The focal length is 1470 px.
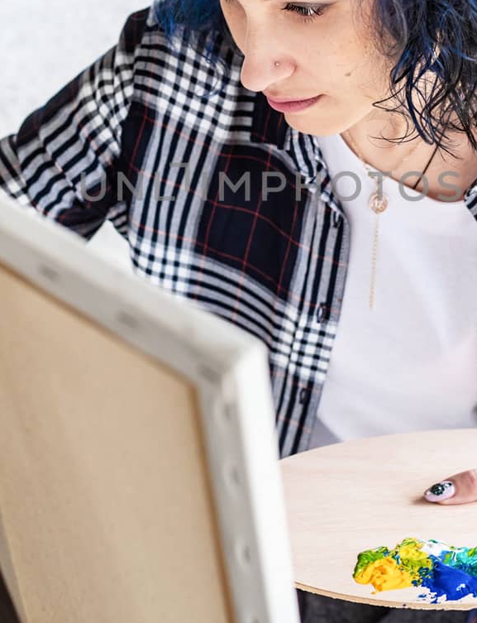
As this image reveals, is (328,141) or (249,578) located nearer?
(249,578)

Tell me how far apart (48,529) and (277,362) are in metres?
0.63

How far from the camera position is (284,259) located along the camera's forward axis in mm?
1401

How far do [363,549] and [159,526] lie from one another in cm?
47

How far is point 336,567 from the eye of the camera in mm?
1159

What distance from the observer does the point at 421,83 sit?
4.21ft

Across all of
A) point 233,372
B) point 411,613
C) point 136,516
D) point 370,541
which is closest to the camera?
point 233,372

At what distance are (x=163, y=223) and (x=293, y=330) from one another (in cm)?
17

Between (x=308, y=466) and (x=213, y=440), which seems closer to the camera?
(x=213, y=440)

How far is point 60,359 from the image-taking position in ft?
2.28

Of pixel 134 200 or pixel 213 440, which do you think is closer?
pixel 213 440

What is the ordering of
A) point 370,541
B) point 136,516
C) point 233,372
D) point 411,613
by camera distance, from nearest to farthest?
point 233,372 → point 136,516 → point 370,541 → point 411,613

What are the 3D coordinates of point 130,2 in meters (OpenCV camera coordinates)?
(-0.19, -0.54, 2.55)

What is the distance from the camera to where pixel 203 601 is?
0.74 metres

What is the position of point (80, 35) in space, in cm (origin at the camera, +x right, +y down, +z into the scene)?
(-28, -48, 255)

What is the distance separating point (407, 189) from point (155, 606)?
65cm

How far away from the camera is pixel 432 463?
127cm

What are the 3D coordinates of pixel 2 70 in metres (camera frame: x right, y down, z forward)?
(-0.41, -0.42, 2.54)

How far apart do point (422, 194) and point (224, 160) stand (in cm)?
20

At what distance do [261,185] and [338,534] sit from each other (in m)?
0.37

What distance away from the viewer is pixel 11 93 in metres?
2.54

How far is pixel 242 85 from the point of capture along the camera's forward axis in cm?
133

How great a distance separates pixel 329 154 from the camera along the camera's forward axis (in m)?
1.36
